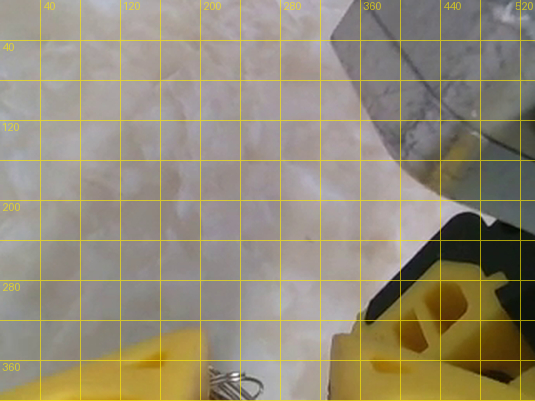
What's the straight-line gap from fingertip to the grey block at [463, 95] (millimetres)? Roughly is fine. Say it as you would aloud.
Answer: fifty-one millimetres
